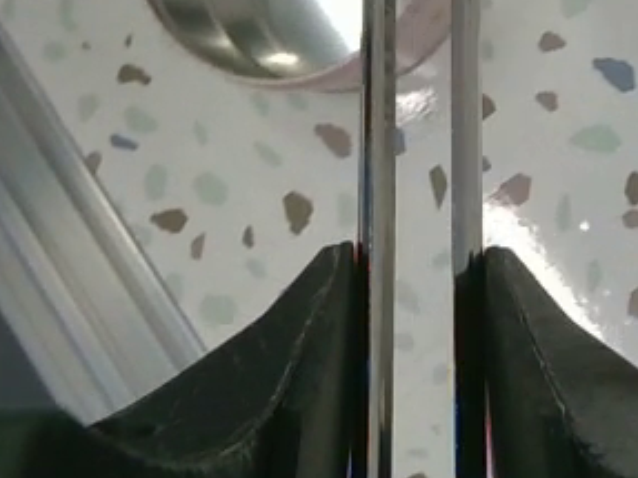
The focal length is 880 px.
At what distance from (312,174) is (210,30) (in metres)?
0.079

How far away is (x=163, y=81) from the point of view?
43.4cm

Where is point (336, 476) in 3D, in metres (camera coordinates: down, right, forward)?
(0.029, 0.002, 0.110)

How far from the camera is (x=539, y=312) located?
0.108 meters

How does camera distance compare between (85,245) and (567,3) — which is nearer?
(567,3)

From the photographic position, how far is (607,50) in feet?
1.128

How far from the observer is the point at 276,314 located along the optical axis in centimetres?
11.2

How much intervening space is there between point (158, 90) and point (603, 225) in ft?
0.730

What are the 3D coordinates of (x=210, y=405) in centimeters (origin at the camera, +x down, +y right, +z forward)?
(1.5, -1.0, 8.3)

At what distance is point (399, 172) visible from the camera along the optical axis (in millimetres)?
388

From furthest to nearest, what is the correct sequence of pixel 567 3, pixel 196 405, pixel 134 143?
pixel 134 143 > pixel 567 3 > pixel 196 405

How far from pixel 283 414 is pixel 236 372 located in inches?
0.56

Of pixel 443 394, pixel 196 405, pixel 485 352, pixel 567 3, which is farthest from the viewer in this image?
pixel 443 394

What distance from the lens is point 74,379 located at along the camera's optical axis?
0.473 metres

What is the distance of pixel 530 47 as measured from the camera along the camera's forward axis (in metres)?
0.357

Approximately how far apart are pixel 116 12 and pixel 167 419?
392 millimetres

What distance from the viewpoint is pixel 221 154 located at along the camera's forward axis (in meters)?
0.425

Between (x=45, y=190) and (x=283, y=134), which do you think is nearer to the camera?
(x=283, y=134)

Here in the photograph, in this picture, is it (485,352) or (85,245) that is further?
(85,245)

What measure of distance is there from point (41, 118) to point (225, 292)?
135mm

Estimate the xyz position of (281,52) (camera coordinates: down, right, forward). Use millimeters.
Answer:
(-85, -17, 398)

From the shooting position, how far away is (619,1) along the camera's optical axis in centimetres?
33.9

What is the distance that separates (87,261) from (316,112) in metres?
0.146
